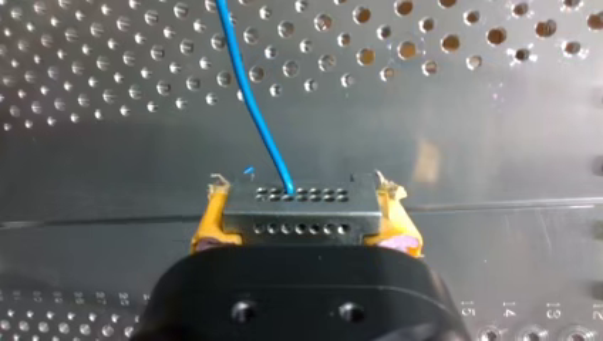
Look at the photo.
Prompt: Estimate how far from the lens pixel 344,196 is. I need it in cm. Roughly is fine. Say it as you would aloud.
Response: twelve centimetres

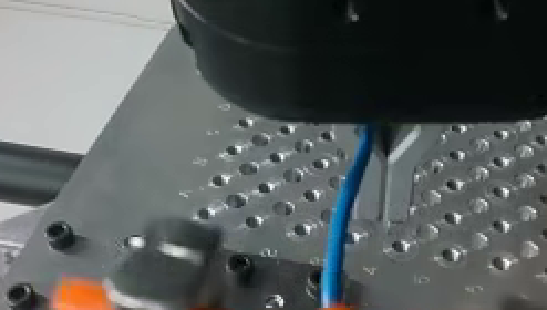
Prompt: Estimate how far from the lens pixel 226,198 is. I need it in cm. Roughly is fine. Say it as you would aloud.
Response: twenty-nine centimetres

